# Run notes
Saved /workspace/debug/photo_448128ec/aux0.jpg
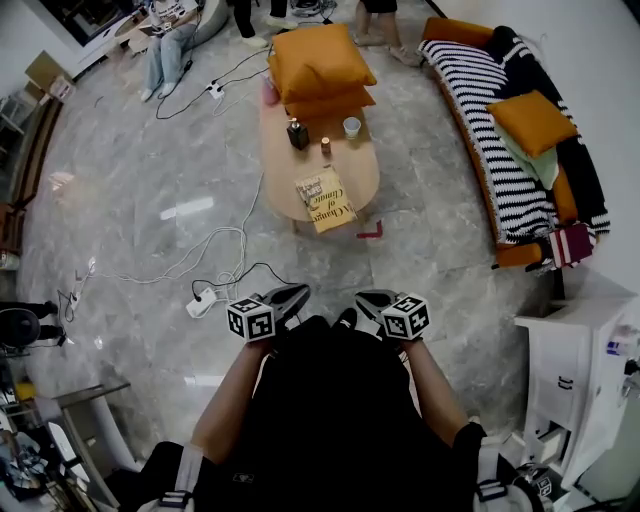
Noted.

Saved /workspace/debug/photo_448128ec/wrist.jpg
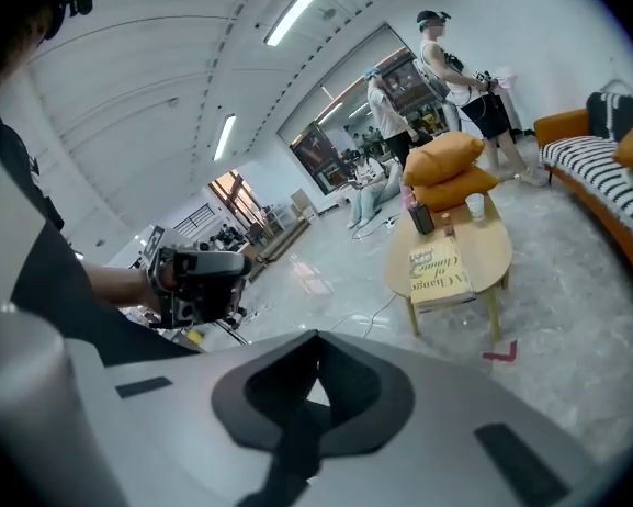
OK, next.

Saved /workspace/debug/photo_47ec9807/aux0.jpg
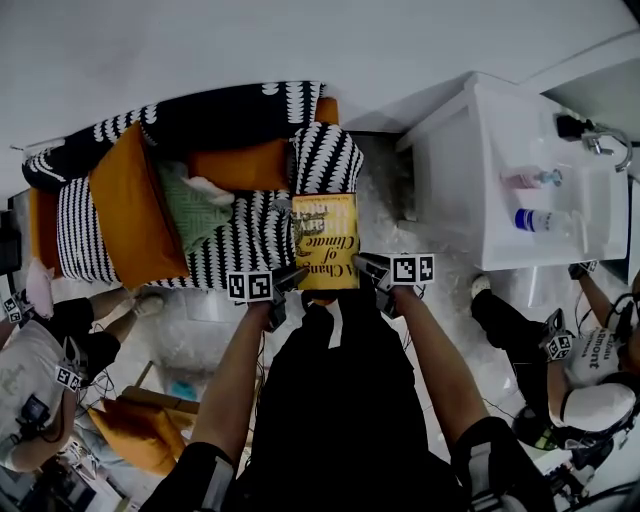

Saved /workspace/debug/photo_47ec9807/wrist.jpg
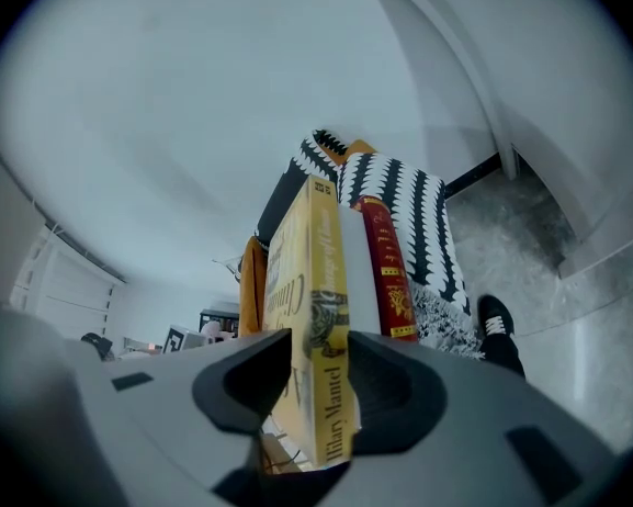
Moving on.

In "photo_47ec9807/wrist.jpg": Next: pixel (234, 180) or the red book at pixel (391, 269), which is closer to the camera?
the red book at pixel (391, 269)
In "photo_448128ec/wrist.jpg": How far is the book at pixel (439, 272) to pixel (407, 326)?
2.0 feet
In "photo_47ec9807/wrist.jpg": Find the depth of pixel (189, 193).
2.0 feet
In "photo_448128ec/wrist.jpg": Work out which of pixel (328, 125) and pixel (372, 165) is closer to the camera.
pixel (372, 165)
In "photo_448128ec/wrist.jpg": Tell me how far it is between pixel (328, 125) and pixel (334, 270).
11.6 feet
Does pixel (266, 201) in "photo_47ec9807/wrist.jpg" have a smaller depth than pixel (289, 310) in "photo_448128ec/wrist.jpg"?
yes
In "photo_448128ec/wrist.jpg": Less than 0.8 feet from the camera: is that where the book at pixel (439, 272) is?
no
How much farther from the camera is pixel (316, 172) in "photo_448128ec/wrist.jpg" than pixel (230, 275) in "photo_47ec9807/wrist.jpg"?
8.9 feet
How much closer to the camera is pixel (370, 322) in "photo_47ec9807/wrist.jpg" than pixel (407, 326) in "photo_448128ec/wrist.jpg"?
2.4 feet
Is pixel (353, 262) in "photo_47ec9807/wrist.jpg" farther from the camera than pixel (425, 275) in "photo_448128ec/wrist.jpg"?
no
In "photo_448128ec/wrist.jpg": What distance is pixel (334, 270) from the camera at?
6.4 feet
